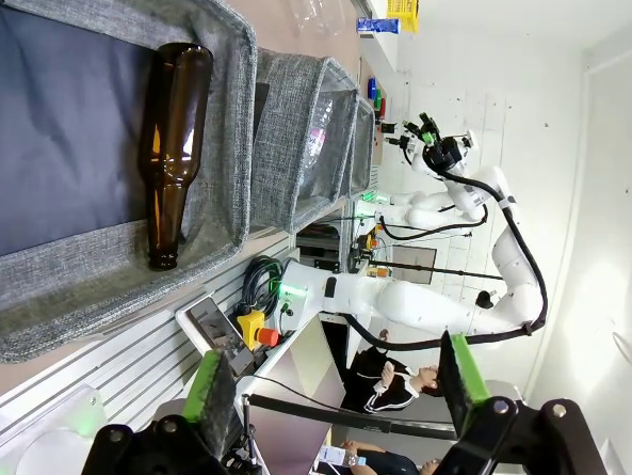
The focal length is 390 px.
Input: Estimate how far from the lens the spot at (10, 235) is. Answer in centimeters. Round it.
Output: approx. 19 cm
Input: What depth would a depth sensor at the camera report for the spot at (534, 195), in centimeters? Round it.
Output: approx. 305 cm
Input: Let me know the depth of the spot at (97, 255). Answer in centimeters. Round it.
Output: approx. 27 cm
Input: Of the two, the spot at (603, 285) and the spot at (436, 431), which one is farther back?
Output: the spot at (603, 285)
